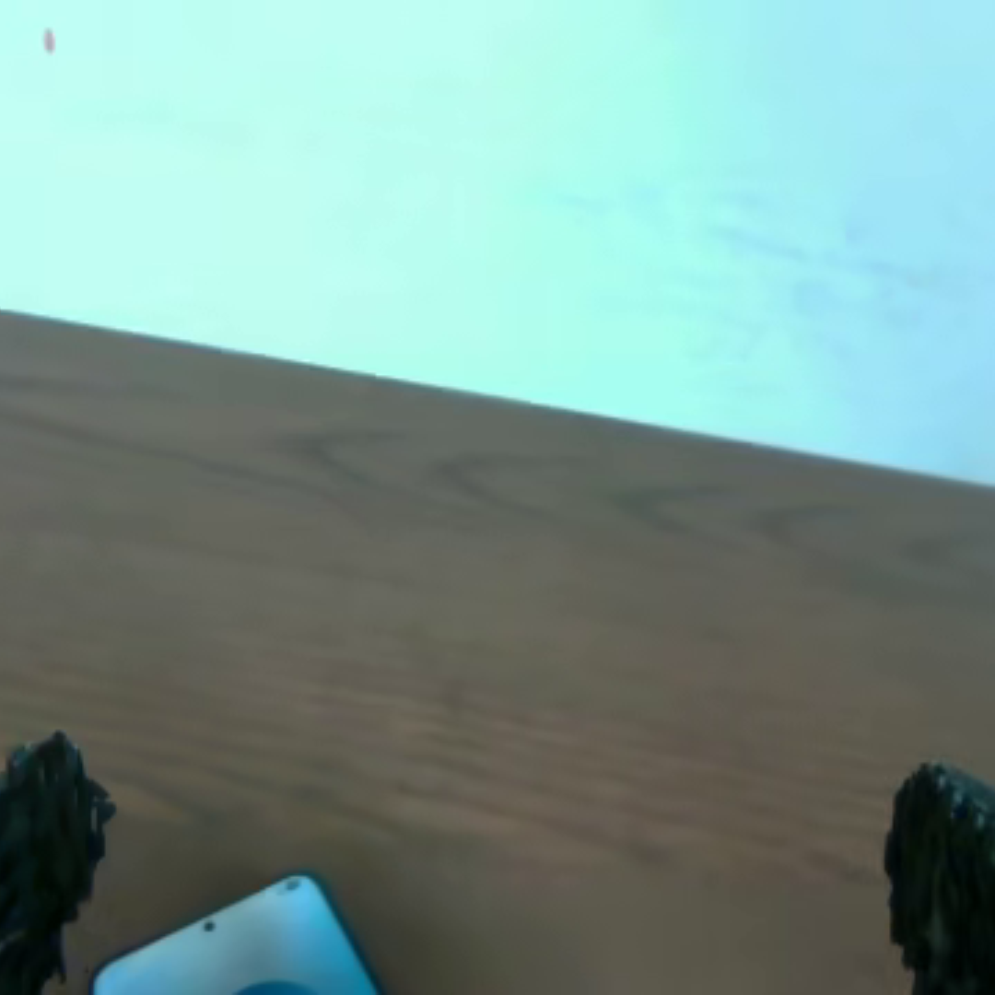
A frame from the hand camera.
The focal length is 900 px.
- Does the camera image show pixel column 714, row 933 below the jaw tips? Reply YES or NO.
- YES
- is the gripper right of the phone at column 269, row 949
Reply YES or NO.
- YES
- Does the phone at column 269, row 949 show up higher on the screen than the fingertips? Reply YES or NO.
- NO
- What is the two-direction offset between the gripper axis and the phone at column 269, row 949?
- left by 6.9cm; down by 17.6cm
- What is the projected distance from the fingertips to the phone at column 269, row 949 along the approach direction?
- approx. 11.6cm
